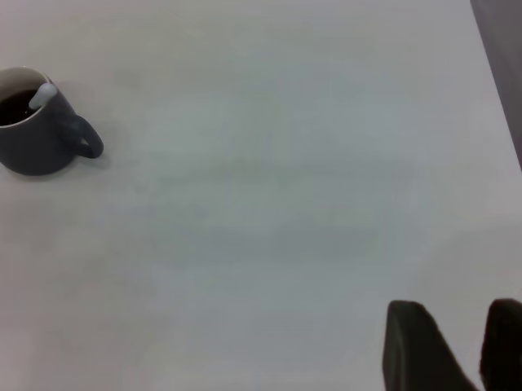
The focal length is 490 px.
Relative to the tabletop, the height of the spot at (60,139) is 3 centimeters.
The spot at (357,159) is 0 centimeters above the tabletop.
